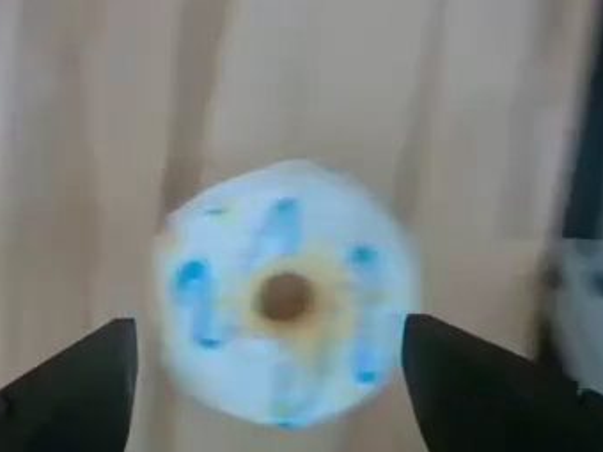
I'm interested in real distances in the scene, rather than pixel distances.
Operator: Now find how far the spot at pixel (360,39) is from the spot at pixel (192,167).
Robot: 7.1 centimetres or so.
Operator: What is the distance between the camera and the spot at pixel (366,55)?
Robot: I'd estimate 19.8 centimetres.
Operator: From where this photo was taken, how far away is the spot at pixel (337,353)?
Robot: Somewhere near 18.5 centimetres.
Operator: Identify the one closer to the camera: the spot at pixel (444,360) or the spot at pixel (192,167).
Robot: The spot at pixel (444,360), by the look of it.
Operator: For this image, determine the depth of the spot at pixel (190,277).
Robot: It's about 16.8 centimetres away.
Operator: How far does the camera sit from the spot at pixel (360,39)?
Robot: It's about 19.7 centimetres away.
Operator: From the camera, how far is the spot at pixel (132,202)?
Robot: Somewhere near 18.3 centimetres.
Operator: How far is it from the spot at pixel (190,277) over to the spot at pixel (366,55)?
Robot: My estimate is 9.5 centimetres.
